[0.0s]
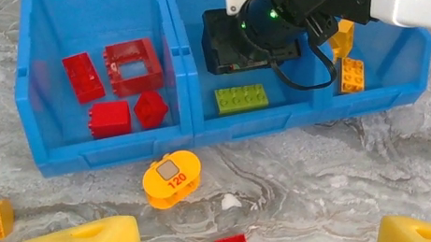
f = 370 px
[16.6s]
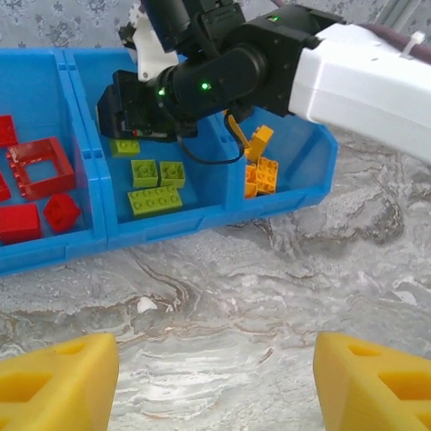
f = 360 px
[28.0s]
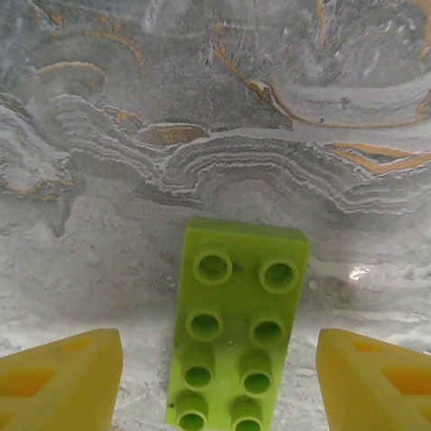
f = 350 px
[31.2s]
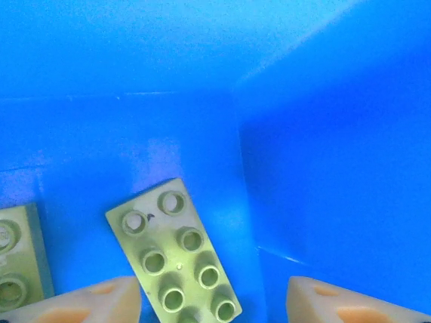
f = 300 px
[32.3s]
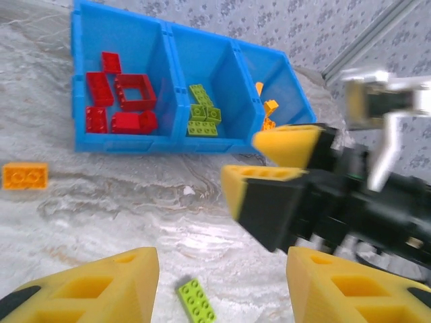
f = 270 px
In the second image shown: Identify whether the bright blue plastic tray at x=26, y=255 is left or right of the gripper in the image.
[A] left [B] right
A
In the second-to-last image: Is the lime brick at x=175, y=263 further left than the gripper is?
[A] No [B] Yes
B
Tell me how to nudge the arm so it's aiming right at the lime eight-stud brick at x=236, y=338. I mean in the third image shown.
Right by 0.5 cm, then up by 0.1 cm
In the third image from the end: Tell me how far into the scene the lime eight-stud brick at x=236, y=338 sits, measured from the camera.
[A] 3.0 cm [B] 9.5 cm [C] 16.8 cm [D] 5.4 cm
B
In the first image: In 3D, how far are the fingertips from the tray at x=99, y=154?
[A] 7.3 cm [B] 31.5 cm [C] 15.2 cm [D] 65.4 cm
B
